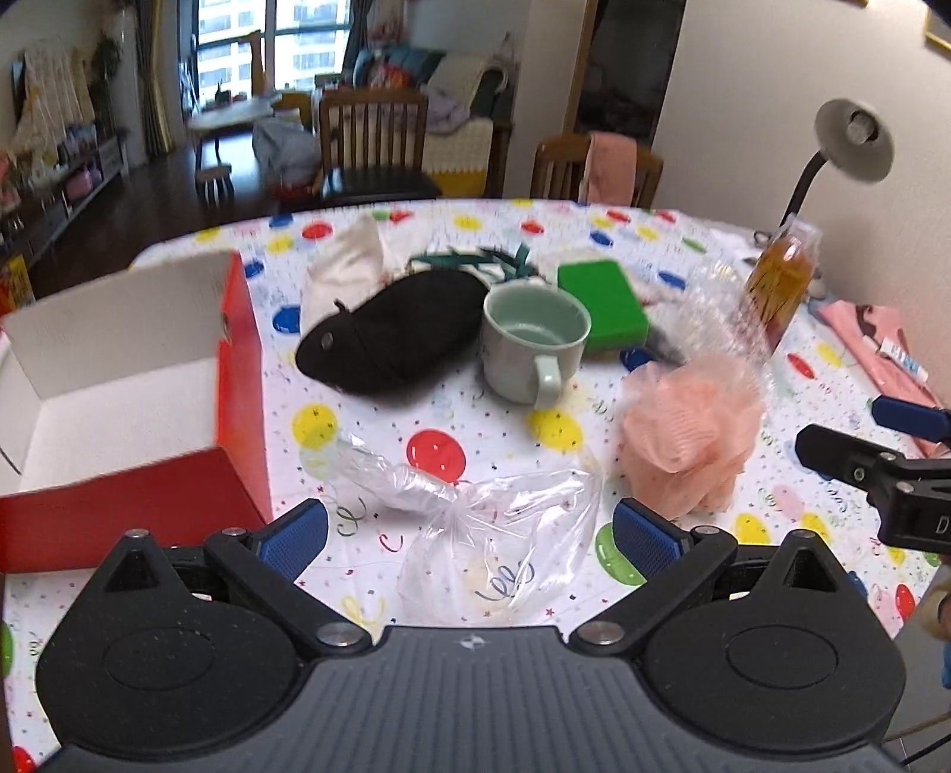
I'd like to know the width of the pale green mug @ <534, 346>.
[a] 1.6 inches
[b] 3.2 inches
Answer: b
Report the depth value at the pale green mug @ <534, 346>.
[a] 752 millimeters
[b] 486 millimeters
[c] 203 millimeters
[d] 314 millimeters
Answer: d
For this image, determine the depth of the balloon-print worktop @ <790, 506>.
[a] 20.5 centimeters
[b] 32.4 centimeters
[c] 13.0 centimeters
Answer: b
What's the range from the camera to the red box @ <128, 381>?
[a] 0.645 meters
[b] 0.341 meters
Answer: b
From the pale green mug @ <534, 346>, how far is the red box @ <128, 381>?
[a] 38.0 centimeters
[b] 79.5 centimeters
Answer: a
